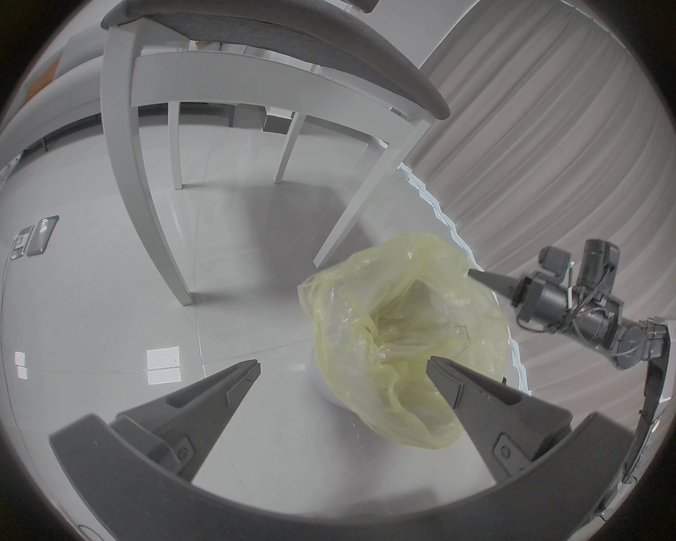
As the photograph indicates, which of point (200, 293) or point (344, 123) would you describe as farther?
point (200, 293)

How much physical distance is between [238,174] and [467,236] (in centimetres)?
143.3

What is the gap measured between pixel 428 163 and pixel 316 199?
1.23 meters

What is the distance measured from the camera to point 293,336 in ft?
1.25

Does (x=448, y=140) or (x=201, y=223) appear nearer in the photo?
(x=201, y=223)

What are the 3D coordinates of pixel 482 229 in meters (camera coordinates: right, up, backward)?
(1.014, 0.288, -1.060)

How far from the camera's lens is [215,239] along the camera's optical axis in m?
0.41

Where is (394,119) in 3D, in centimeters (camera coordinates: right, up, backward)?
(7.3, 19.4, -18.9)

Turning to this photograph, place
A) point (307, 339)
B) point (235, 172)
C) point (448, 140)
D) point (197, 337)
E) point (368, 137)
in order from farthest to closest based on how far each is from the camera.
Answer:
1. point (368, 137)
2. point (448, 140)
3. point (235, 172)
4. point (307, 339)
5. point (197, 337)

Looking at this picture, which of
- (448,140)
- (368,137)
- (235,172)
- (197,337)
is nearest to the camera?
(197,337)

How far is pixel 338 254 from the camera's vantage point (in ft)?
1.87

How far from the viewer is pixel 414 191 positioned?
1309mm

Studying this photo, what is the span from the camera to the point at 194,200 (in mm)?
425

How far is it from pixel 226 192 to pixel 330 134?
3.457 ft

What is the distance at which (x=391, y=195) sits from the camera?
101.8 cm

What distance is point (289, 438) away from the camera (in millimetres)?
266

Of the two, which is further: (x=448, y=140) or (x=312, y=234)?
(x=448, y=140)

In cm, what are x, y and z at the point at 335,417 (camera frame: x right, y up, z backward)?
(-0.6, -31.2, -32.4)

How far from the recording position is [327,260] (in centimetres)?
48.5

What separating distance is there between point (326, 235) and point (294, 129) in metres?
0.35

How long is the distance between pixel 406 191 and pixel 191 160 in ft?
4.14

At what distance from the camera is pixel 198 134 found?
1.875ft

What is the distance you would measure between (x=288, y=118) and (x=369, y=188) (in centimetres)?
88.9
